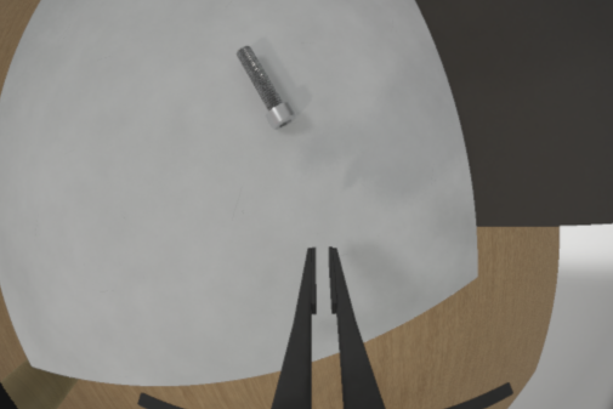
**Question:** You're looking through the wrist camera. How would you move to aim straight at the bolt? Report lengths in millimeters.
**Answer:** 35 millimetres to the left and 76 millimetres up

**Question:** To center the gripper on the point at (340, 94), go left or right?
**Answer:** Right

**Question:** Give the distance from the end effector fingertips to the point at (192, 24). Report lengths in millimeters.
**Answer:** 195 millimetres

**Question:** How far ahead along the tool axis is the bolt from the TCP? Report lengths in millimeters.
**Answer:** 66 millimetres

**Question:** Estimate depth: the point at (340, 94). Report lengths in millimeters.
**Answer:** 180 millimetres

